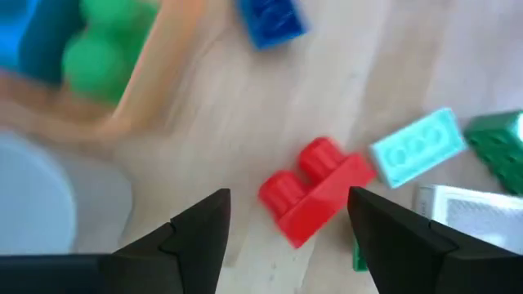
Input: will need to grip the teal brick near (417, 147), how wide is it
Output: 3.4 cm
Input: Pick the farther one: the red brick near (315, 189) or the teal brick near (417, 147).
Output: The teal brick
